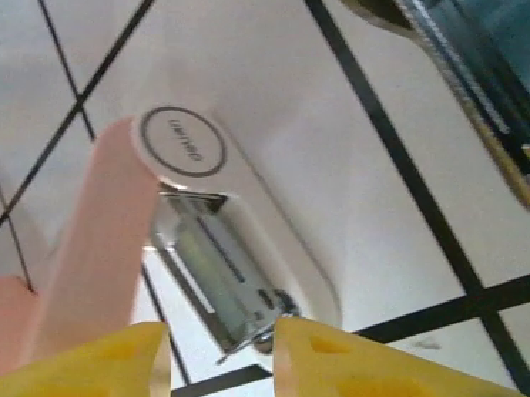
Input: Report the horizontal and vertical correction that brings the gripper in line with the pink stapler @ (180, 222). [cm] Just the number. Use signs: + is left and up.
Output: [0.8, 0.3]
Input: What's the approach distance from the fingertips to the pink stapler @ (180, 222)? [cm] Just the number.
Output: 3.3
